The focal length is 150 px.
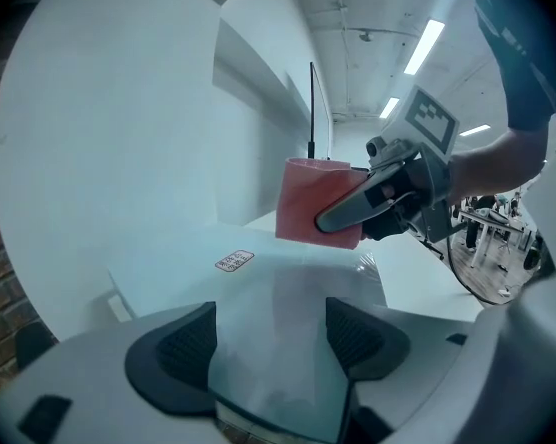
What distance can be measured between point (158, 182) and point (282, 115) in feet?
4.109

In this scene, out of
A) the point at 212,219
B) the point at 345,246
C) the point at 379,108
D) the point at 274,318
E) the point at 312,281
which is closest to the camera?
the point at 274,318

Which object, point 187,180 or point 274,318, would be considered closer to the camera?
point 274,318

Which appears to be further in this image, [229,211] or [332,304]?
[229,211]

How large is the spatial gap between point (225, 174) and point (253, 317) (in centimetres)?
68.3

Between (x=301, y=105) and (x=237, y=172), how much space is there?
0.878m

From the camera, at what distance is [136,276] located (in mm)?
128

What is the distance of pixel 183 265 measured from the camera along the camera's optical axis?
16.2 centimetres

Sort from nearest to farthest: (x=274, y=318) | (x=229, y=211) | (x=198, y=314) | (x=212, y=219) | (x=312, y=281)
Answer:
(x=198, y=314), (x=274, y=318), (x=312, y=281), (x=212, y=219), (x=229, y=211)

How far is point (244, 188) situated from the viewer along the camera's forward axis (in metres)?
0.825

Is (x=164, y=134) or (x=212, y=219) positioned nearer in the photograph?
(x=164, y=134)

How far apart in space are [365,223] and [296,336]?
152 mm

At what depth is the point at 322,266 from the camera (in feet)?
0.459

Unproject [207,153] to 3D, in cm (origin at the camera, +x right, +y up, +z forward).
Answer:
(-16.9, 16.9, 33.0)

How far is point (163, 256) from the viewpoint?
0.183 metres

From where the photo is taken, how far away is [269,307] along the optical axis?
0.101 m

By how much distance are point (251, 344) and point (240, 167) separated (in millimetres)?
800

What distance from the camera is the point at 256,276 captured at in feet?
0.414

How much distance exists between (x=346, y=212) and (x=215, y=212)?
332 mm

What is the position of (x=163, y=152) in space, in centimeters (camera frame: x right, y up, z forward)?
(-21.4, 13.5, 23.0)

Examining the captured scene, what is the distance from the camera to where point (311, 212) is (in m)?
0.166

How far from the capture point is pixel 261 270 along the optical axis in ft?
0.434

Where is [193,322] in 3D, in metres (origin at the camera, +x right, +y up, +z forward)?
(-0.040, -0.047, 0.056)
